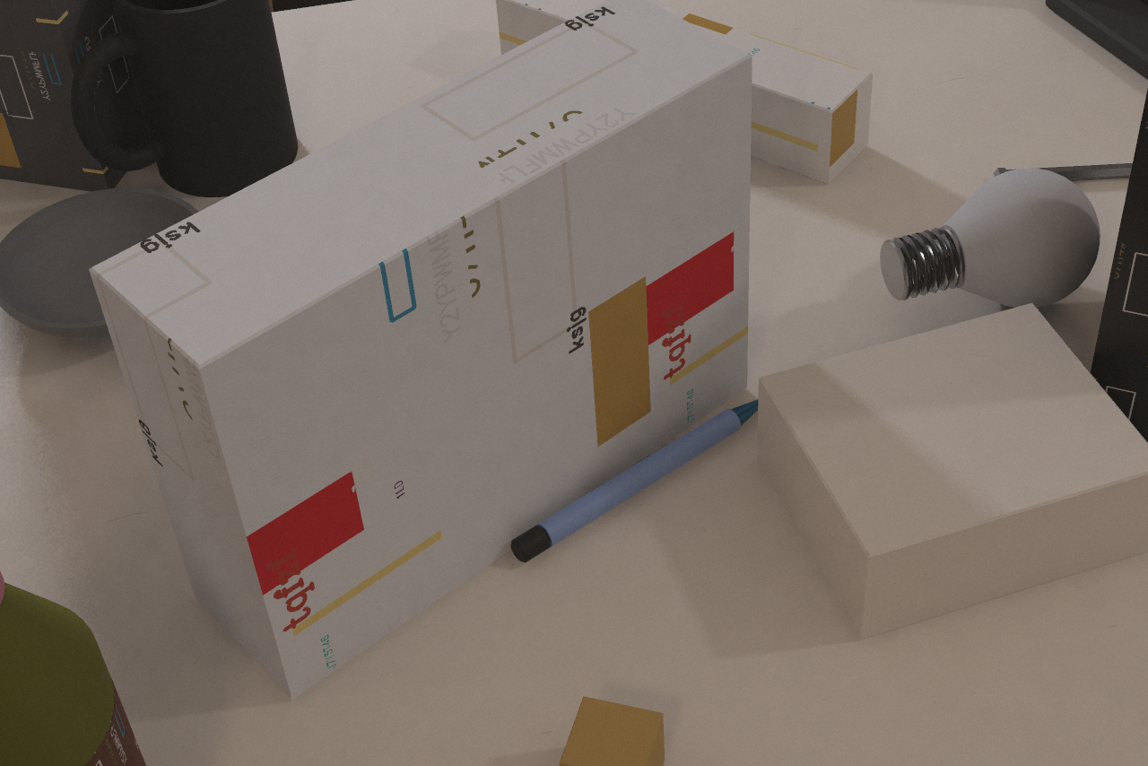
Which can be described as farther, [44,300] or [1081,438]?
[44,300]

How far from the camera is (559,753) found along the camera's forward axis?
1.866ft

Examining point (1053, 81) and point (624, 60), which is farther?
point (1053, 81)

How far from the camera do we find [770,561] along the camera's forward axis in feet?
2.045

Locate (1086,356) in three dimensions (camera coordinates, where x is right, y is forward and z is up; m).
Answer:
(0.205, 0.692, 0.011)

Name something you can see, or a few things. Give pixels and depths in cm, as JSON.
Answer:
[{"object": "mug", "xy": [195, 93], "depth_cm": 76.3}, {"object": "bowl", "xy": [67, 251], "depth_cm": 76.5}]

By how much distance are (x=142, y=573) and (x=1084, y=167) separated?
443 millimetres

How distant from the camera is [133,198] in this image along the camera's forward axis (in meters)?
0.768

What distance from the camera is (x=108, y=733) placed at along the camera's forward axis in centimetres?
47.0

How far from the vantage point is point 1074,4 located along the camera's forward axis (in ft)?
2.816

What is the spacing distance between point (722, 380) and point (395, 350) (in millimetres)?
179

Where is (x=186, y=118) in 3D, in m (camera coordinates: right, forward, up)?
(-0.174, 0.773, 0.118)

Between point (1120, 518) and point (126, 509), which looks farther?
point (126, 509)

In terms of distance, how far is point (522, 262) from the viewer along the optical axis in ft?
1.823

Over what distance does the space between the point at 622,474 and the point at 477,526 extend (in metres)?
0.065

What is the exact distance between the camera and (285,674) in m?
0.580

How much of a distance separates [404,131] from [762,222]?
24.7cm

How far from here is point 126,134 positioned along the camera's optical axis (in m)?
0.814
